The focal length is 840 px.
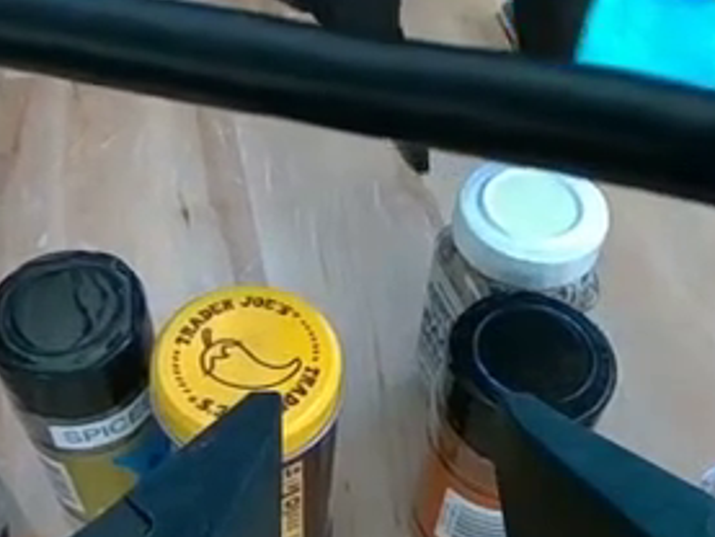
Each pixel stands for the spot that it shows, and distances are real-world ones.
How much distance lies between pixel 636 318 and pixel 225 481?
0.32 metres

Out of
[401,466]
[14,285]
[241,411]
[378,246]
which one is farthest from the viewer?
[378,246]

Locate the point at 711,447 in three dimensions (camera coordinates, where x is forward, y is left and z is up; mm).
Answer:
(327, -135, -69)

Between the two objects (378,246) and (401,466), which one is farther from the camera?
(378,246)

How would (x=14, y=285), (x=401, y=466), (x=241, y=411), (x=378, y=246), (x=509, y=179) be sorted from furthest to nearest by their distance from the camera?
(x=378, y=246), (x=401, y=466), (x=509, y=179), (x=14, y=285), (x=241, y=411)

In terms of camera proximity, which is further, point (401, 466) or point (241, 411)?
point (401, 466)

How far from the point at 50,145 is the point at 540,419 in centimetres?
37.9

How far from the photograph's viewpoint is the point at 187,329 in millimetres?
214

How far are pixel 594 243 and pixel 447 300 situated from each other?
0.164ft

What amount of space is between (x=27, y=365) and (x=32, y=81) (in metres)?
0.29

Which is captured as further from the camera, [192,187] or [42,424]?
[192,187]

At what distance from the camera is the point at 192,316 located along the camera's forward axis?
217 mm

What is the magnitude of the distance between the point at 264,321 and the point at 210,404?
0.091 ft

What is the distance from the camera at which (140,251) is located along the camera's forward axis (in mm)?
377

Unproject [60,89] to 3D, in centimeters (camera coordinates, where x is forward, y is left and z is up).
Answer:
(45.0, 16.3, 9.8)

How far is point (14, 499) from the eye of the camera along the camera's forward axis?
0.954ft

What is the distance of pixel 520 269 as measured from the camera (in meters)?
0.24

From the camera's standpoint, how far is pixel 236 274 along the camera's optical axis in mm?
370

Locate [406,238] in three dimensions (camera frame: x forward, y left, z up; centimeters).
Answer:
(39.1, -2.2, 1.4)

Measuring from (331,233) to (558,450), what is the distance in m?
0.31

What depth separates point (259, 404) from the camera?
0.10m

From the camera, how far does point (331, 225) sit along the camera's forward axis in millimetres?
394

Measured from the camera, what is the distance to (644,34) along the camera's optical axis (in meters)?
0.48
